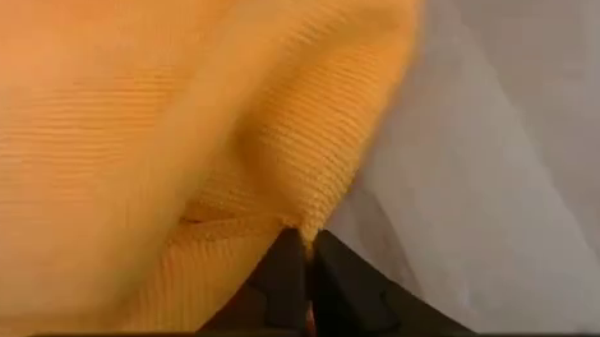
[INFO] nearest to cam (point (96,170)|point (547,8)): point (96,170)
[INFO] viewer distance to point (428,282): 11 centimetres
[INFO] farthest of point (64,213) and point (442,102): point (442,102)
